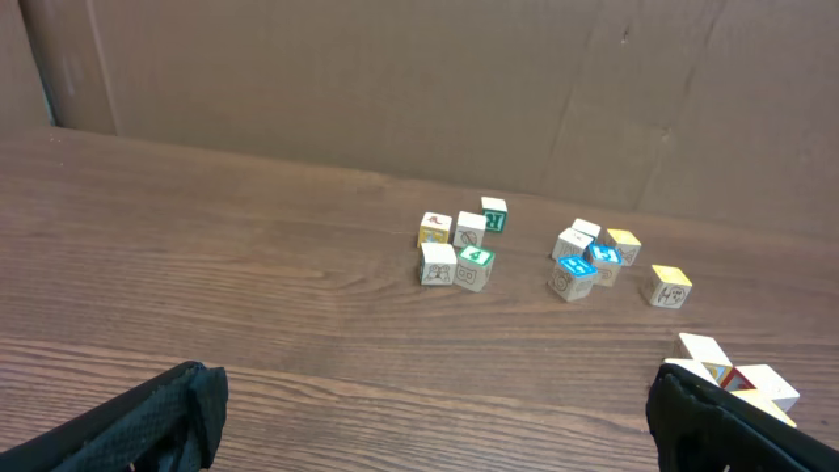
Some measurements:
Does the white cube at (476,260) fit in 0.07m of space side to side? (yes/no) Answer: yes
Measure the straight-line distance from the white cube at (476,260) to the yellow-faced cube at (665,289). Measure in m. Answer: 0.192m
what depth is the teal-marked cube at (493,205) at
Measure in m. Answer: 0.505m
I'd like the distance from the camera to the white cube at (476,260). Measure in m. Answer: 0.395m
Depth estimate for the yellow-faced cube at (665,289), please. Measure in m. Answer: 0.415m
